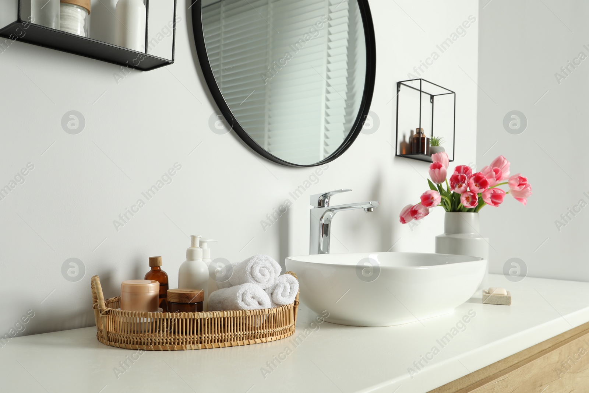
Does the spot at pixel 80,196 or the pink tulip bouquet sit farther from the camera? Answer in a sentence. Between the spot at pixel 80,196 and the pink tulip bouquet, the object deeper in the scene is the pink tulip bouquet.
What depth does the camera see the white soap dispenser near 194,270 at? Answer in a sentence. The camera sees the white soap dispenser near 194,270 at a depth of 4.1ft.
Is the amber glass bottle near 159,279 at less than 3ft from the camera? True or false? False
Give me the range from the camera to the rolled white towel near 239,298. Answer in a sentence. The distance between the lens and the rolled white towel near 239,298 is 3.9ft.
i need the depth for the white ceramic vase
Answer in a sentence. From where the picture was taken, the white ceramic vase is about 6.0ft away.
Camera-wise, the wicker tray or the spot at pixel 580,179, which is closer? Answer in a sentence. Checking the wicker tray against the spot at pixel 580,179, the one with less depth is the wicker tray.
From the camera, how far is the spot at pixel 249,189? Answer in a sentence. In this image, the depth of the spot at pixel 249,189 is roughly 5.0ft.
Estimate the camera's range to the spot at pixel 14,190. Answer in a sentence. The z-distance from the camera to the spot at pixel 14,190 is 3.8ft.
